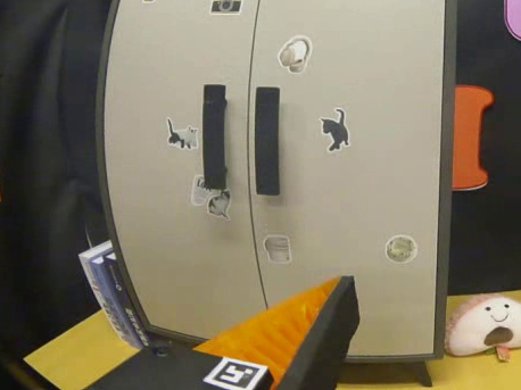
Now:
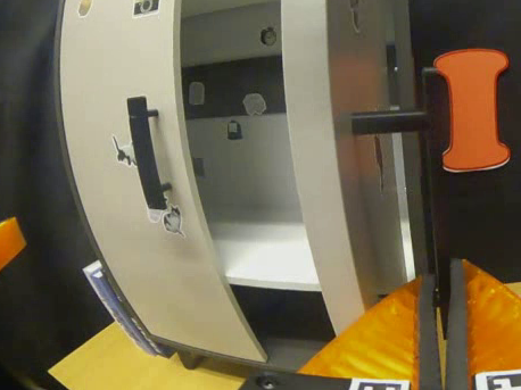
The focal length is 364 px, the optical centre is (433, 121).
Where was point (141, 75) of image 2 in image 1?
[213, 67]
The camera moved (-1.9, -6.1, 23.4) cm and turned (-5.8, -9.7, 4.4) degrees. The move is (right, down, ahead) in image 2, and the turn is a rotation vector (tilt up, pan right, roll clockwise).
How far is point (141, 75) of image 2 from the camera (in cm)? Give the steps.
Same point in image 1: (213, 67)
Lens distortion: too large to triangulate
Depth: about 15.1 cm
